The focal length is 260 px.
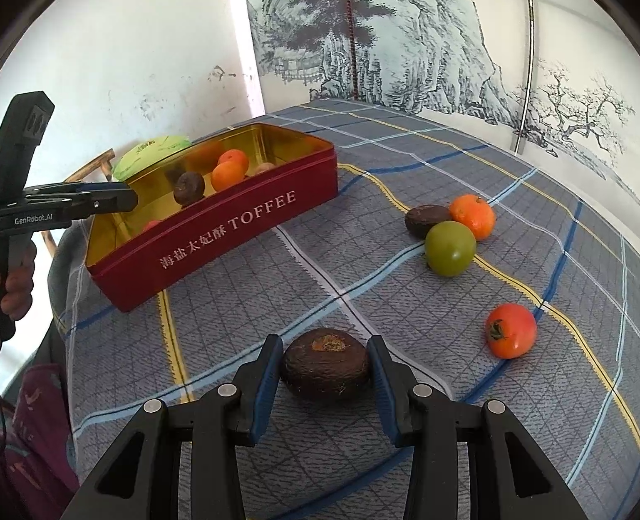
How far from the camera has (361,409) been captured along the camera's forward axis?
109 millimetres

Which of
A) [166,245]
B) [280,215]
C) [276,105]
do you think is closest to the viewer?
[166,245]

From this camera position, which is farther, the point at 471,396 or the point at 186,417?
the point at 471,396

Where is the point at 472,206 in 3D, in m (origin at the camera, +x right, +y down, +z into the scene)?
(0.119, -0.044, 0.173)

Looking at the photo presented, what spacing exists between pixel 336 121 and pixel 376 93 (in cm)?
31.1

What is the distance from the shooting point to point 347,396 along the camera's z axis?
94 mm

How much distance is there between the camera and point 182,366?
130 millimetres

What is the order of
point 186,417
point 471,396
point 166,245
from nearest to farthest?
point 186,417
point 471,396
point 166,245

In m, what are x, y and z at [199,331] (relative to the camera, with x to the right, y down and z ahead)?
(-0.078, 0.045, 0.148)

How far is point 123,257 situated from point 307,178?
0.159m

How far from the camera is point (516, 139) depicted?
43.8 cm

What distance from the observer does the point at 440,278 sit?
16.3 centimetres

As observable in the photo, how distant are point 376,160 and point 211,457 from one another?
324 mm

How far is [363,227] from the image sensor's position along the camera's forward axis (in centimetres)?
20.7

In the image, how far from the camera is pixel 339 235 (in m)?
0.203

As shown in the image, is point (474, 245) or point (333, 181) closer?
point (474, 245)

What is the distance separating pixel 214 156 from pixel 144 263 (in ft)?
0.689

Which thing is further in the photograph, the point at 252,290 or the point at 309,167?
the point at 309,167

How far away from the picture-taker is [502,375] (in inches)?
4.24

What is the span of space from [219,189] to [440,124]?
18.87 inches

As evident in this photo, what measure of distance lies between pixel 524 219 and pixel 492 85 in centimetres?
46.2

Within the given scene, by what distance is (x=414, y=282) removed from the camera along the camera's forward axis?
0.163 metres

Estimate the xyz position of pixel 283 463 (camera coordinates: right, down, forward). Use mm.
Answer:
(-18, 94, 91)
